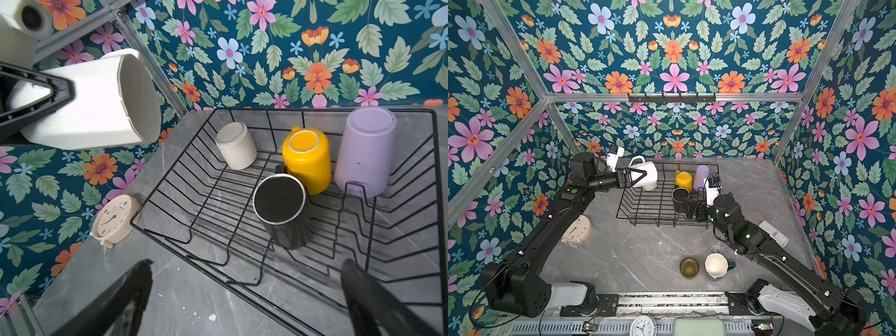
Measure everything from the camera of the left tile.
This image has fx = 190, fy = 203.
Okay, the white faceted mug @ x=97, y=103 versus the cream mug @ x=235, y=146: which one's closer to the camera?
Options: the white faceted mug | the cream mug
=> the white faceted mug
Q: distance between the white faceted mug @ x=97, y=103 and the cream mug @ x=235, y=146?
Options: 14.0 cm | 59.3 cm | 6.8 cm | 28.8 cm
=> 28.8 cm
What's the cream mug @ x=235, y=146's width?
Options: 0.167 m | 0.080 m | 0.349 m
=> 0.080 m
